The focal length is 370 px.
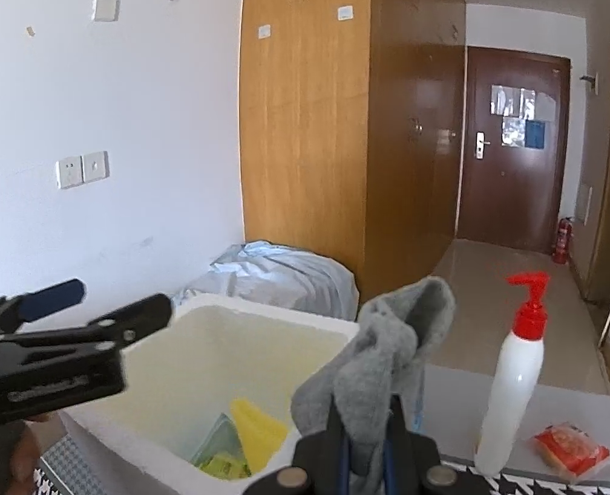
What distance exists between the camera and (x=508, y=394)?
0.248 metres

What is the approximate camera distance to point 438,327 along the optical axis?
11.7 centimetres

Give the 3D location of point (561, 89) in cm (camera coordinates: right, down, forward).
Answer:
(231.4, -165.0, 268.1)

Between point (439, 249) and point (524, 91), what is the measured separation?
1846 mm

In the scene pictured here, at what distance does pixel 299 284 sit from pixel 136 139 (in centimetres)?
77.6

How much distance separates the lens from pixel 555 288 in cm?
238.7

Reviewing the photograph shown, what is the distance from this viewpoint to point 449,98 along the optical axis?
257.9 cm

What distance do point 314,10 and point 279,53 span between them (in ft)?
0.745

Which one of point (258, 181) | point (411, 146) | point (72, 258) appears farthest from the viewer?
point (411, 146)

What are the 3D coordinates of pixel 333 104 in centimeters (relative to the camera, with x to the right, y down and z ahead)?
(9.1, -54.1, 132.6)

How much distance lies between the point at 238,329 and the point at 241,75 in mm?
1465

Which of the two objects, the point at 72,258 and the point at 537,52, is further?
the point at 537,52

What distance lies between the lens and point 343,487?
0.213 ft

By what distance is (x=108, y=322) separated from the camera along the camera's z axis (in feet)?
0.483

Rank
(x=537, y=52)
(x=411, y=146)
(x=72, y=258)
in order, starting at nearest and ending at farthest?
1. (x=72, y=258)
2. (x=411, y=146)
3. (x=537, y=52)

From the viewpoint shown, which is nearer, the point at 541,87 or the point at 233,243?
the point at 233,243

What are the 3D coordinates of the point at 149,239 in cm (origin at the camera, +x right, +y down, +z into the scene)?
(-55.7, -4.7, 124.4)

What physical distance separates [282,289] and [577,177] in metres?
3.178

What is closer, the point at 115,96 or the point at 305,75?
the point at 115,96

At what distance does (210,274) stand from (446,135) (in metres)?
2.084

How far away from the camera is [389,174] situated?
156.1 cm

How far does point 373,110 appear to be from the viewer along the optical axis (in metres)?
1.313

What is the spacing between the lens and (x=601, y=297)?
2.049 metres
